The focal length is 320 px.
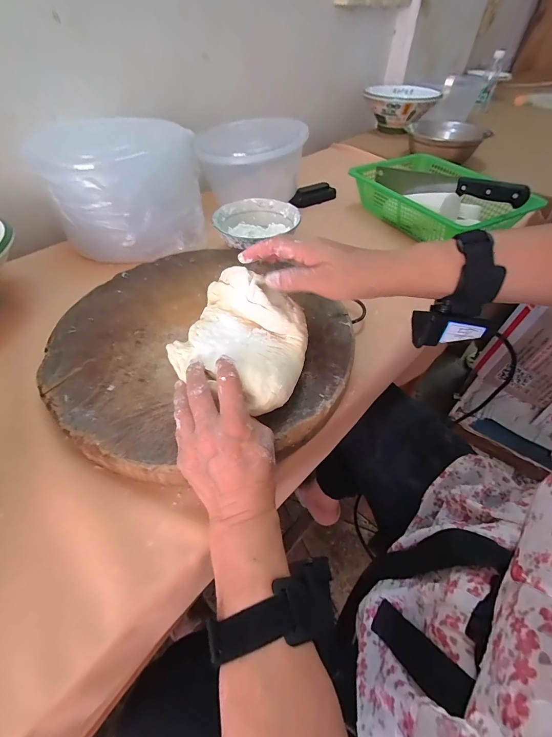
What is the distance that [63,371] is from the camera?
0.35 metres

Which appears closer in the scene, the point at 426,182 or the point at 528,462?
the point at 426,182

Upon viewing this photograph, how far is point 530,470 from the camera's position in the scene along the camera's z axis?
1008 mm

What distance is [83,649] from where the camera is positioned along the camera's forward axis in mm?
229

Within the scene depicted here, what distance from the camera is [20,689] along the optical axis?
0.21 meters

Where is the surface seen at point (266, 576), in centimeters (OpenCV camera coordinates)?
(-0.7, 14.1, 21.6)

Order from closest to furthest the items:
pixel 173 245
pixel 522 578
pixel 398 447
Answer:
pixel 522 578
pixel 398 447
pixel 173 245

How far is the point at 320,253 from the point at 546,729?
312 mm

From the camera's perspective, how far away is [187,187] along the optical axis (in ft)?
1.79

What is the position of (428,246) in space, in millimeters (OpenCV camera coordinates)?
(141, -112, 294)

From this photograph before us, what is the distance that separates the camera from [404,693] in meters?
0.24

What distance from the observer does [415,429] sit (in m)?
0.47

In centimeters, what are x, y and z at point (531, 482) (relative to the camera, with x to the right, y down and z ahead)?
(82.2, 36.5, 102.5)

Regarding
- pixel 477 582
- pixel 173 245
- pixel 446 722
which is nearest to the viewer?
pixel 446 722

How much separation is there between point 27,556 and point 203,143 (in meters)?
0.65

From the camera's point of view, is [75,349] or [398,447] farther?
[398,447]

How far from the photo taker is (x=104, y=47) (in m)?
0.67

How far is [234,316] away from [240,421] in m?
0.14

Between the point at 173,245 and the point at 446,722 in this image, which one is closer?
the point at 446,722

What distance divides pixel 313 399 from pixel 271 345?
7.0 centimetres

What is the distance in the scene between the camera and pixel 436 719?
168mm

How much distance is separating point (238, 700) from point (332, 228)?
695 millimetres

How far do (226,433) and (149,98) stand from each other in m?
0.92
